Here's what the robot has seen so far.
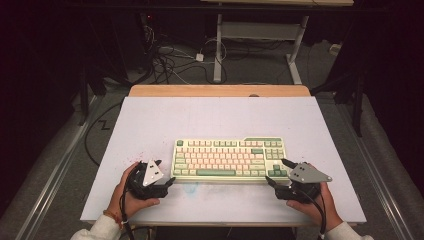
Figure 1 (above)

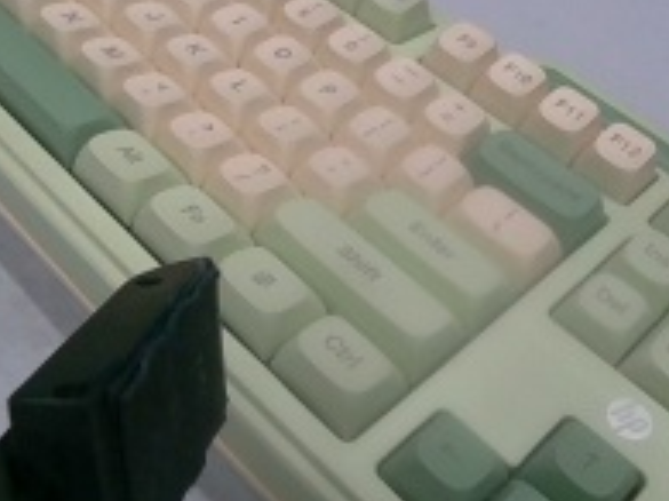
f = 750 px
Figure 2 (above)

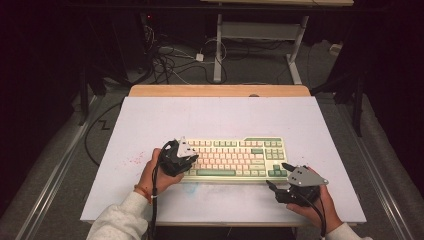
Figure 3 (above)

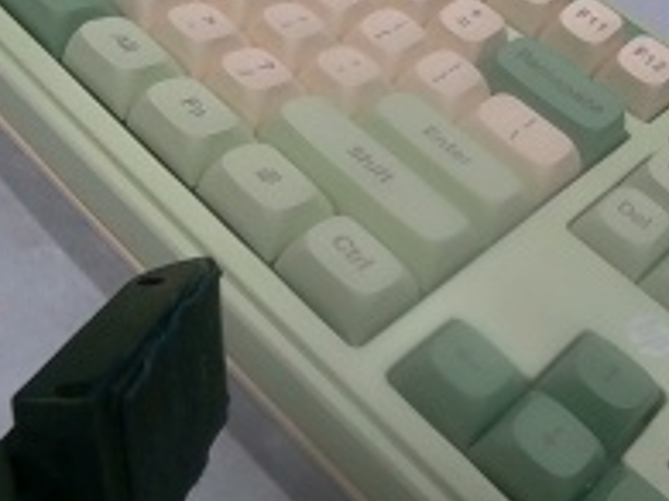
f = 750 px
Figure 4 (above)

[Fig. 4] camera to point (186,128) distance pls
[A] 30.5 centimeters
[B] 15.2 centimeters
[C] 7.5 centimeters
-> B
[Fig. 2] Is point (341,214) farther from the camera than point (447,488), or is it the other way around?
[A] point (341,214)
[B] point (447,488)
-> A
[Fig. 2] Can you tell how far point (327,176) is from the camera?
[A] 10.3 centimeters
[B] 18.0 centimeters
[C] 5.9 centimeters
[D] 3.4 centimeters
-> B
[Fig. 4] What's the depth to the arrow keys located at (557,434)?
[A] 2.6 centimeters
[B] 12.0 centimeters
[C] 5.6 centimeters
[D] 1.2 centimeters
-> B
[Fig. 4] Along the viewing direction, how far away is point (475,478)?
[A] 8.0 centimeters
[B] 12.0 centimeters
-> B
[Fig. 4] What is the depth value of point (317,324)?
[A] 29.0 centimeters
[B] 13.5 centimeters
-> B
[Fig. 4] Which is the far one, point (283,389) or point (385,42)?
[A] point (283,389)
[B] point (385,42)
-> B
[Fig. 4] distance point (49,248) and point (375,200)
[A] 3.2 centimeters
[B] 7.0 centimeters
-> B
